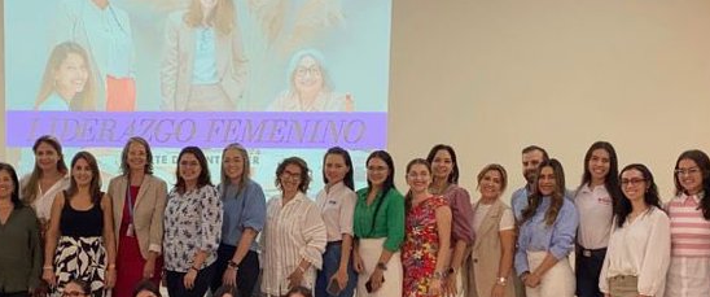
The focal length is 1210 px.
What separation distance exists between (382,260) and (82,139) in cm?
324

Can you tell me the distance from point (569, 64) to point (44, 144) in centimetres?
392

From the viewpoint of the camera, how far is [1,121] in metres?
8.69

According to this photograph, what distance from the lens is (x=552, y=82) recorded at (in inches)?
340

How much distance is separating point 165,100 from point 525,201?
3.15 metres

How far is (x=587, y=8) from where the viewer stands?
8.59 meters

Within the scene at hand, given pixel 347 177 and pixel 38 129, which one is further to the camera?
pixel 38 129

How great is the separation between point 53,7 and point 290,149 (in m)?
2.02

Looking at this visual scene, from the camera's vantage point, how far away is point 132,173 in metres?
6.34

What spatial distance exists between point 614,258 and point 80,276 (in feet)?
8.72

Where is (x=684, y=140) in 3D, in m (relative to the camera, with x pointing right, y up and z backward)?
(2.25, 0.05, -8.59)

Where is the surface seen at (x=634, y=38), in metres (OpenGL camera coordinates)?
(1.91, 0.76, -8.58)

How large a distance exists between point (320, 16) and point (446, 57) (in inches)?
36.9

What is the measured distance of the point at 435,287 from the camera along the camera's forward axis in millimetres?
6379

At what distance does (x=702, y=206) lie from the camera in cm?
556

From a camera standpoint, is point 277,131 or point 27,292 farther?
point 277,131

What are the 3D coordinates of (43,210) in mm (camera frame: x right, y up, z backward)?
(-1673, -334, -6384)

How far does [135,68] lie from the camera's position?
8684mm

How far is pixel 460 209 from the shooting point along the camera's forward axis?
6.47 m

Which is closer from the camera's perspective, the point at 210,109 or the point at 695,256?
the point at 695,256

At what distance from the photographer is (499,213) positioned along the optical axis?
6.45 meters
